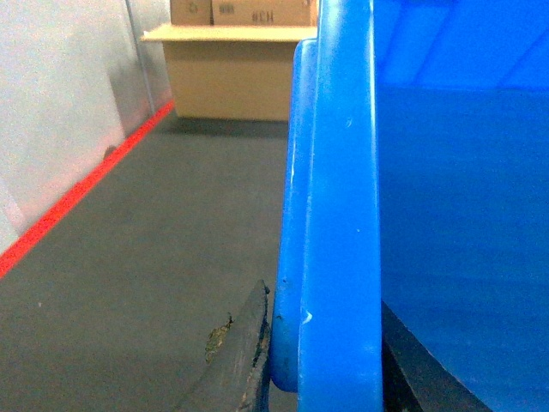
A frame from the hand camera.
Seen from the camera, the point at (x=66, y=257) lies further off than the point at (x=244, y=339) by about 48.2 cm.
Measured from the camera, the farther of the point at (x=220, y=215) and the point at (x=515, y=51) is the point at (x=220, y=215).
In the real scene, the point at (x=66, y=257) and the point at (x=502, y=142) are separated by 61.0 cm, point to point.
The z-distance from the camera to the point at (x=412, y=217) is 25.6 cm.
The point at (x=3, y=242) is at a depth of 59.6 cm.
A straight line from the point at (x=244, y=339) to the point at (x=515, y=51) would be 28.4 cm long.
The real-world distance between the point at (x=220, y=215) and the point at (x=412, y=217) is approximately 44.5 cm.
